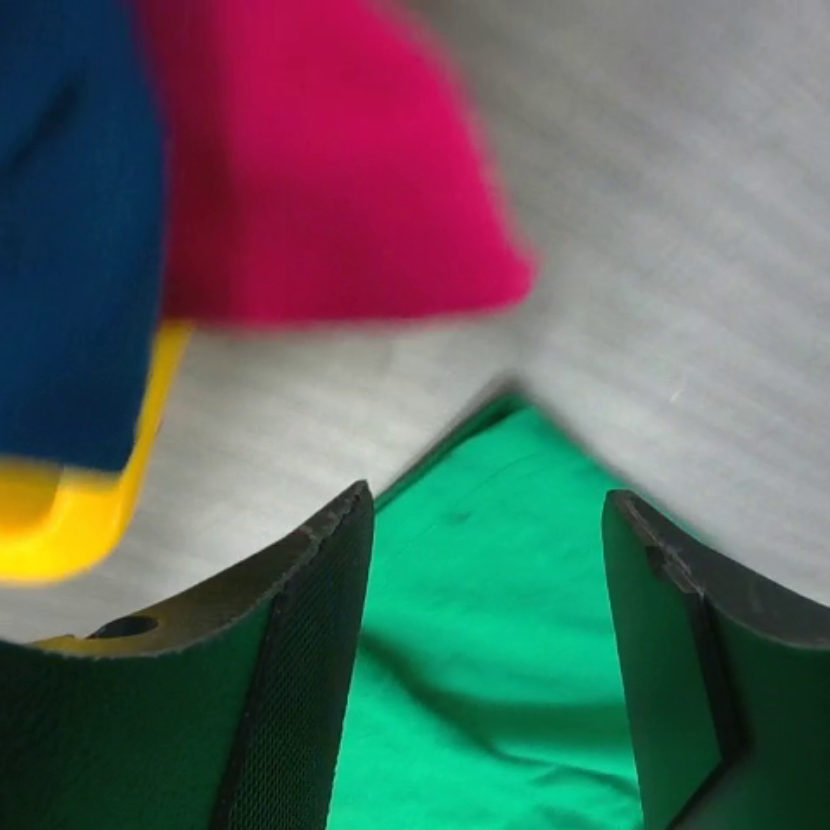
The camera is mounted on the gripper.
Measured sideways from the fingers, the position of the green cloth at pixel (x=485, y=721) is 0.5 centimetres to the left.
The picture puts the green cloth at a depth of 25.0 centimetres.
